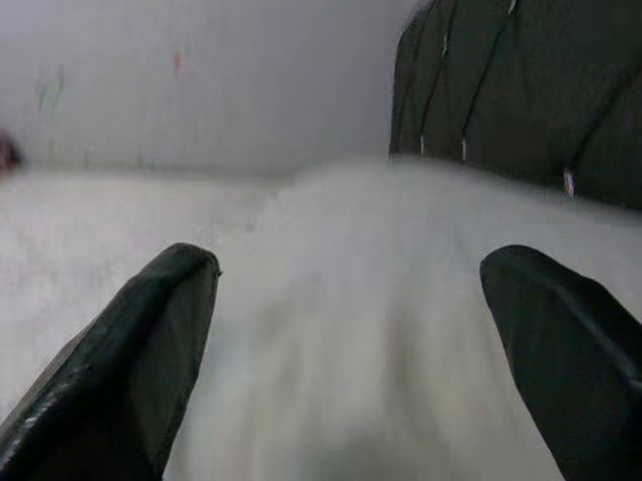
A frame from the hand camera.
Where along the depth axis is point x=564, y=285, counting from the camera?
7.5 centimeters
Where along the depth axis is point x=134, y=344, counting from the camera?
6.1 centimeters
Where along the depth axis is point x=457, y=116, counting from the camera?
67.1 centimeters
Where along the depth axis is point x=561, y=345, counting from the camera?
7.3 centimeters
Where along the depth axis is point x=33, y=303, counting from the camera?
46.7 centimeters
